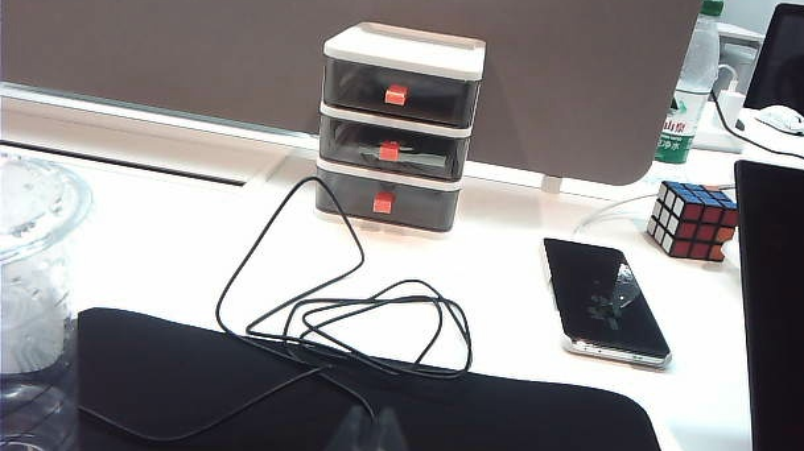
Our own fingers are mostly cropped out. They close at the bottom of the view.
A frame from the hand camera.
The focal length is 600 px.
Q1. Would you say the phone is less than 0.9 m from the gripper's fingertips?
(A) Yes
(B) No
A1. (A)

Q2. teleop check: sideways distance from claw to the laptop at [790, 209]?
(A) right: 0.209 m
(B) left: 0.209 m
A2. (A)

Q3. Along the approach direction, how far is the laptop at [790, 209] past the fingertips?
(A) 0.134 m
(B) 0.233 m
A3. (B)

